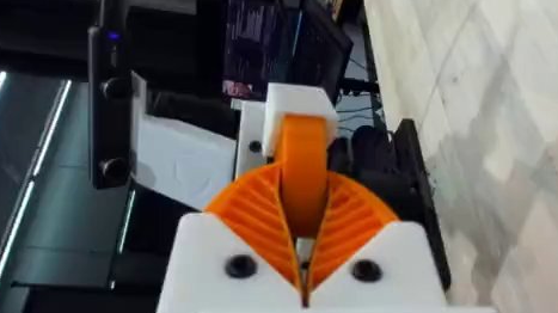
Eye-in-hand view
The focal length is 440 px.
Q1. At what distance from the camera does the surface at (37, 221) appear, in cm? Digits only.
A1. 280.3

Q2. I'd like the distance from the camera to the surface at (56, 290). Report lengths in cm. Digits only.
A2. 176.5

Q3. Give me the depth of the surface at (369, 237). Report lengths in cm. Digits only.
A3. 15.7

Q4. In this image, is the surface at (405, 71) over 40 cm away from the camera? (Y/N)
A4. Y

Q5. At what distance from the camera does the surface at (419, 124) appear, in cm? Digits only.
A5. 47.4

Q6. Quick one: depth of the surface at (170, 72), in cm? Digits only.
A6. 311.5

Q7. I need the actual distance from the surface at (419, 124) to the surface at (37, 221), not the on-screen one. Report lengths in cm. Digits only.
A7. 289.8

